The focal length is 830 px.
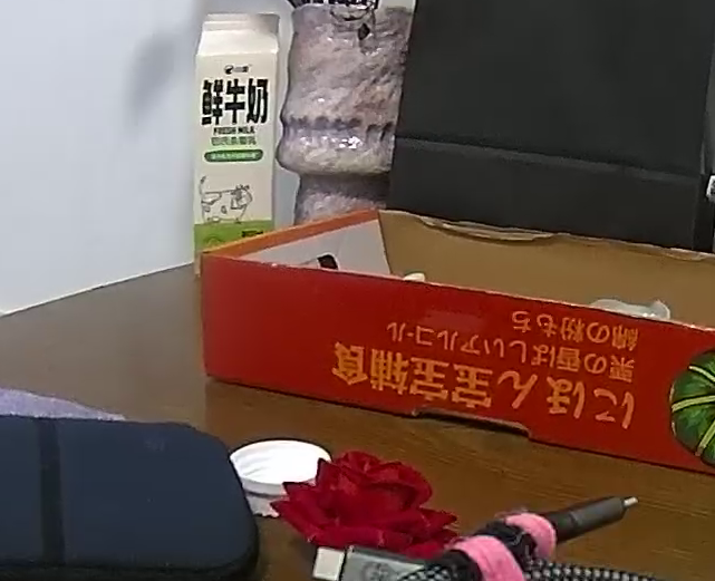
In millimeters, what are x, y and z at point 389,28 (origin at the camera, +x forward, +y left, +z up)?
(665, -18, 217)

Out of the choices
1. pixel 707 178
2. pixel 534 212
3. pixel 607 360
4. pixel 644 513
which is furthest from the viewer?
pixel 534 212

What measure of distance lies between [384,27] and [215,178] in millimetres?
190

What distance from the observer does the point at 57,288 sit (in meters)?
1.126

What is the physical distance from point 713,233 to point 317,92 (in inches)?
13.39

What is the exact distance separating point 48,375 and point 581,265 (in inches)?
14.39

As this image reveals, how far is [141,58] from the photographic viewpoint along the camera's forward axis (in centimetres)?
97.3

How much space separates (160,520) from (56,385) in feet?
0.796

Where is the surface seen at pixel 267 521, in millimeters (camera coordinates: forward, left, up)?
(306, 36, -85)

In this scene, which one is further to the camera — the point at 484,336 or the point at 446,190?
the point at 446,190

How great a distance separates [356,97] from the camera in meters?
0.678

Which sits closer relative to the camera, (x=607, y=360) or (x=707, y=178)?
(x=607, y=360)

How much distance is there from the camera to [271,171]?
0.717 meters

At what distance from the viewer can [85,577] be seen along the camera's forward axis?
22.6 cm

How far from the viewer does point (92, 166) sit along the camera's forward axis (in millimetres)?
1048

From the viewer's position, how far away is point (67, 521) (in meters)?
0.234

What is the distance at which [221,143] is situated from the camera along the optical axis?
706mm

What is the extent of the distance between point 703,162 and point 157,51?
669 mm

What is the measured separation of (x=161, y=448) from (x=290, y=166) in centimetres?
46.8

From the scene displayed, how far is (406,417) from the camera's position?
409 millimetres

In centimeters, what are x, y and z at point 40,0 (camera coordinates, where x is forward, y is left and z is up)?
(107.0, 46.6, 41.6)

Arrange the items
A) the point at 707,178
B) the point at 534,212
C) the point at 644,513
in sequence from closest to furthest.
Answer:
the point at 644,513, the point at 707,178, the point at 534,212
